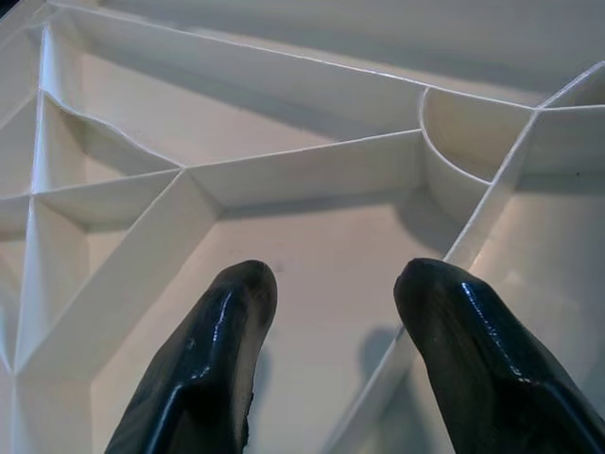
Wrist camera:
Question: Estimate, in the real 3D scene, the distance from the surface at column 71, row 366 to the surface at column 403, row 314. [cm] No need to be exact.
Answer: 14 centimetres.

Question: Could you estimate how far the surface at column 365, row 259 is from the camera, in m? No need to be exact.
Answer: 0.15 metres.

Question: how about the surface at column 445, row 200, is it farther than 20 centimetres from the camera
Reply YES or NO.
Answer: NO.

